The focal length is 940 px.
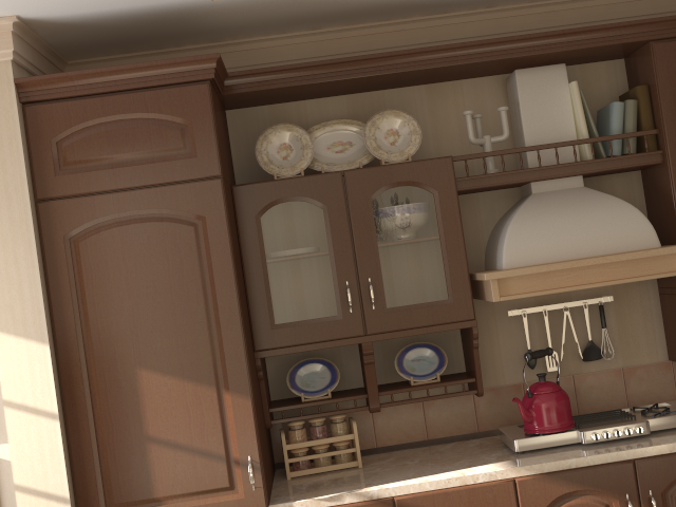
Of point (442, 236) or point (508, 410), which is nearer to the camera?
point (442, 236)

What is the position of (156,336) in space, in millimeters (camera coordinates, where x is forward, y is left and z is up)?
(3050, 586, -268)

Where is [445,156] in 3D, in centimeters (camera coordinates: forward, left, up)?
(340, -39, 35)

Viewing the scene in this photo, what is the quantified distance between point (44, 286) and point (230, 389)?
2.24 ft

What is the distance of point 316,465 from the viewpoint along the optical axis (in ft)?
11.3

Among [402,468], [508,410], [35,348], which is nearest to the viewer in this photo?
[35,348]

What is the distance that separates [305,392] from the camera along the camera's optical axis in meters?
3.50

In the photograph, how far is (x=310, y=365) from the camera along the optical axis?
355 centimetres

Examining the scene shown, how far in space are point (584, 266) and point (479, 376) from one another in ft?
1.83

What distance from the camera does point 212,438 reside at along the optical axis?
3.05m

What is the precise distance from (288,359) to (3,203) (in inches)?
48.4

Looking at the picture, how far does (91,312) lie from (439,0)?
5.51 ft

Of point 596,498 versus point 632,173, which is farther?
point 632,173

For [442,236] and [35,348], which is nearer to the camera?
[35,348]

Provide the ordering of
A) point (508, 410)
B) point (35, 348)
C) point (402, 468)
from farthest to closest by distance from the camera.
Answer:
1. point (508, 410)
2. point (402, 468)
3. point (35, 348)

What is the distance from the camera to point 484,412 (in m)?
3.67

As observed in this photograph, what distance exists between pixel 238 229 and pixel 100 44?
2.80 ft

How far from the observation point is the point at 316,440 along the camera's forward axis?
3.42 m

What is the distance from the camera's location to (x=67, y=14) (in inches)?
119

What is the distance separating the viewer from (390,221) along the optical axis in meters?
3.39

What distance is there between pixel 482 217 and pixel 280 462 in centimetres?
124

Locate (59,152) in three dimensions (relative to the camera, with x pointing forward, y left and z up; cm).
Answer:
(306, 90, 33)

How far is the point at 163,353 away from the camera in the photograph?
3048 millimetres
